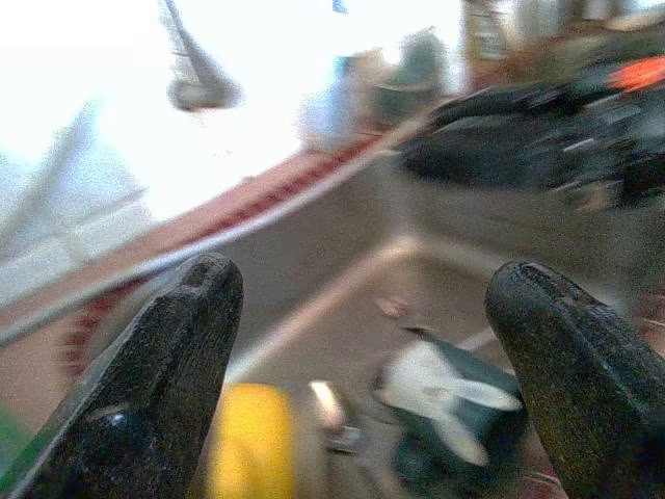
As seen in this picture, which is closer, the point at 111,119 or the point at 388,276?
the point at 111,119

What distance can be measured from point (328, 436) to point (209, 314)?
1.003 ft

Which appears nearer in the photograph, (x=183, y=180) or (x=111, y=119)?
(x=111, y=119)

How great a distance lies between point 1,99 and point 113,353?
368 millimetres

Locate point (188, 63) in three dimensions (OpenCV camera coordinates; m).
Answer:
(-0.138, -0.172, 0.395)

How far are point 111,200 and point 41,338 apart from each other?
144 mm

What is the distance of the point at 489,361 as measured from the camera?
0.388 metres

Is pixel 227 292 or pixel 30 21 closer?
pixel 227 292

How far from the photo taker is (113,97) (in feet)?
1.221

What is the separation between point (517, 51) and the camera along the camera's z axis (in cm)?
68.1

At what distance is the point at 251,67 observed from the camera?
0.450 meters

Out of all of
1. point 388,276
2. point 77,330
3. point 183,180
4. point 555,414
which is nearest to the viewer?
point 555,414

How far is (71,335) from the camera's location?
302mm

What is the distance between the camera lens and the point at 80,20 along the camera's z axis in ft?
1.125

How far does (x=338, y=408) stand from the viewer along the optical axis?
36.4cm

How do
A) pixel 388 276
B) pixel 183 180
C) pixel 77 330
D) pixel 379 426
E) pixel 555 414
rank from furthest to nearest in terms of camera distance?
pixel 388 276
pixel 183 180
pixel 379 426
pixel 77 330
pixel 555 414

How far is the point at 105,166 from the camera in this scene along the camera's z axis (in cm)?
38.4

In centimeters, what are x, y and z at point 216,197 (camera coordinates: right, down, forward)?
(-13.0, -5.4, 45.9)

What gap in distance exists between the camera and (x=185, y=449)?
0.228 feet

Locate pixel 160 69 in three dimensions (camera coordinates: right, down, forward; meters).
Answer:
(-0.162, -0.164, 0.389)

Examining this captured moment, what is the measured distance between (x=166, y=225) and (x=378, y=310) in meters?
0.243

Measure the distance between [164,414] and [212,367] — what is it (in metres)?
0.020

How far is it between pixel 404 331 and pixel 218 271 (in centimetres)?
37.8
